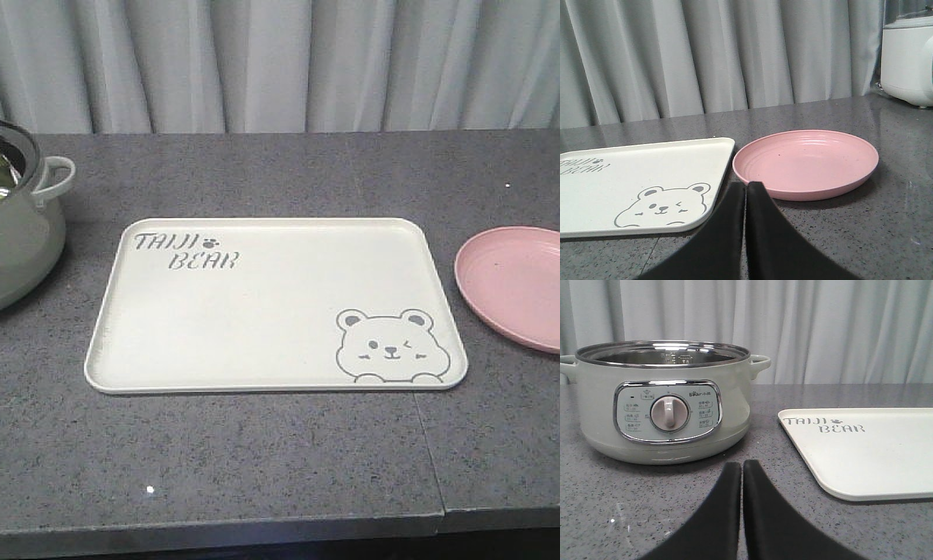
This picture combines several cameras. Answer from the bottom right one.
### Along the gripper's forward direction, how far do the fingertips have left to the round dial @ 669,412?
around 18.4 cm

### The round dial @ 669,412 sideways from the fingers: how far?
7.2 cm left

